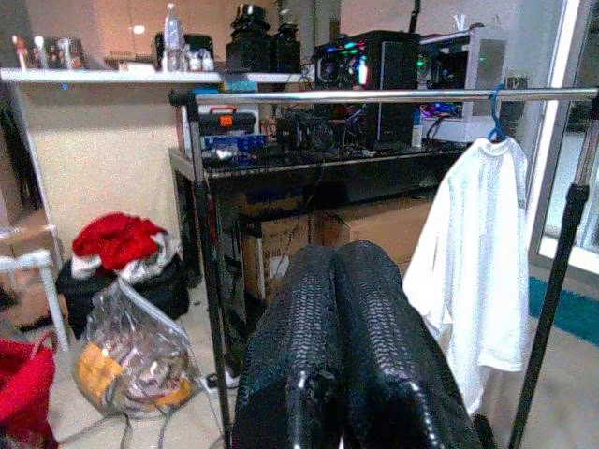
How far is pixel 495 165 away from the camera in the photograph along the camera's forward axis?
693 mm

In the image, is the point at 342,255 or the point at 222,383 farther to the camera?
the point at 222,383

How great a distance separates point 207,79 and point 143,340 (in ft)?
3.468

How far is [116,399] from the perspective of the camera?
1.091m

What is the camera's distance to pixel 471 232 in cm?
70.4

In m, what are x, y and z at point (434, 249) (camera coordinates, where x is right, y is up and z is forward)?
(0.243, -0.050, 0.676)

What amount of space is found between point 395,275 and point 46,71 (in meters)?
1.685

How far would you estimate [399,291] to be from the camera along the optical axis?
0.238 feet

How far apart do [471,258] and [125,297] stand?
1064 mm

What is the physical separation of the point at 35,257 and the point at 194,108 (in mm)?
937

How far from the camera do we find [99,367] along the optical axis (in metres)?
1.155

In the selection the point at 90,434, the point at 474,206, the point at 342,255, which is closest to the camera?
the point at 342,255

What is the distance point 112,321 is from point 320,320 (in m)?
1.386

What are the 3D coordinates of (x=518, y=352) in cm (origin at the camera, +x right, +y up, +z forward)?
(43.9, -26.1, 75.2)

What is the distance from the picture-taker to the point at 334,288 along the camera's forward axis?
0.078m

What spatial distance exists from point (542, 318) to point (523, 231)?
0.245m

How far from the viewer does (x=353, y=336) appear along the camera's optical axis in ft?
0.212

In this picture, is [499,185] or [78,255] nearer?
[499,185]

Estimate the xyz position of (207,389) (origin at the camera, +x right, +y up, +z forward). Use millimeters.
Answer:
(-283, -523, 1173)

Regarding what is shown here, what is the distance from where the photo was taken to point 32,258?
1273mm

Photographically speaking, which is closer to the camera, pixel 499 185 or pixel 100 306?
pixel 499 185

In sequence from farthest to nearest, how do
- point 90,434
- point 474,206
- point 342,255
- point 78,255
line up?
point 78,255 → point 90,434 → point 474,206 → point 342,255

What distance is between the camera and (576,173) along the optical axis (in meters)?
0.700
